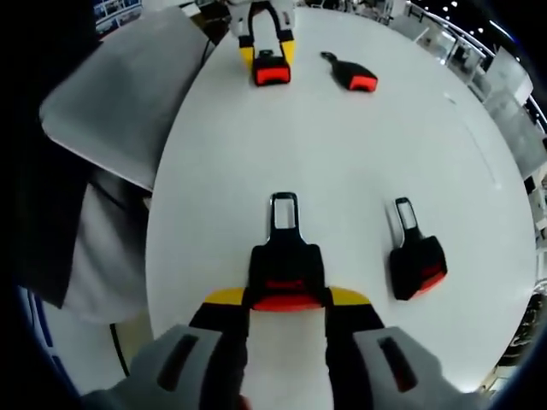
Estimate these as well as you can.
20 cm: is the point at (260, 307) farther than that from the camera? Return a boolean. False
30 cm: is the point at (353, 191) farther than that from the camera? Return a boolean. False
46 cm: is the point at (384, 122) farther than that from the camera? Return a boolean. False
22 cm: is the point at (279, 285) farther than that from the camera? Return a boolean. False
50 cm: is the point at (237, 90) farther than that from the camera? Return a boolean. False
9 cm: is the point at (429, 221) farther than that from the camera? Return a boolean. True
